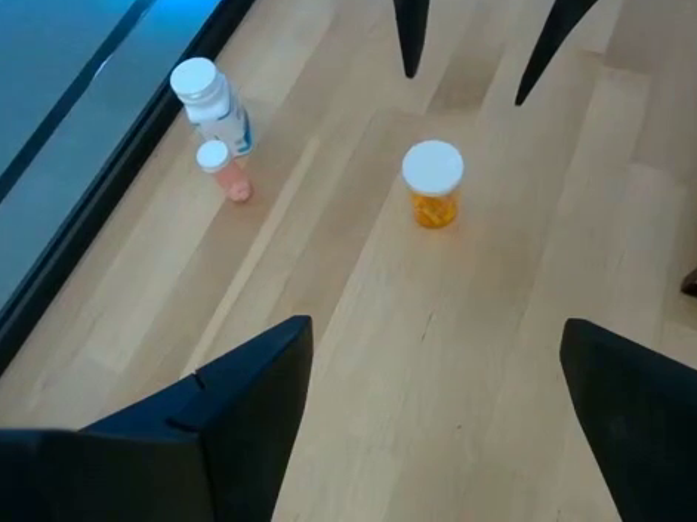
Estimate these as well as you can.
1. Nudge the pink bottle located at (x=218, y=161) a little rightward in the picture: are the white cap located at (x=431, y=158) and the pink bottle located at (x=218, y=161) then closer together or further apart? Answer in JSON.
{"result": "closer together"}
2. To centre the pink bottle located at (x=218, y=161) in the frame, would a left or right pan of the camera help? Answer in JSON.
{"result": "left"}
